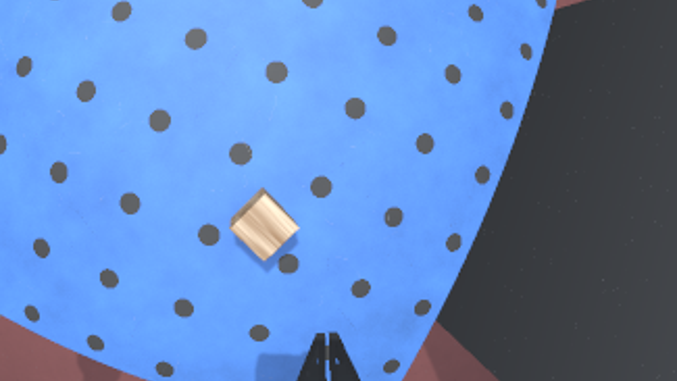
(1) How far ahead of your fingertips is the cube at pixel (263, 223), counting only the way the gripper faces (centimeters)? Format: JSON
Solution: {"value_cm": 11}
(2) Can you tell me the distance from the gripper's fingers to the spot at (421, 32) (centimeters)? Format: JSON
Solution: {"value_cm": 22}
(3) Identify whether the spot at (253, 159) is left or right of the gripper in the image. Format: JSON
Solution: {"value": "left"}
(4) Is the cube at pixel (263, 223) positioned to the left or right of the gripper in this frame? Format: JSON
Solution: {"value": "left"}
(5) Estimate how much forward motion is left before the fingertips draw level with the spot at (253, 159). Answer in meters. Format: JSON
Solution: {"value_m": 0.14}
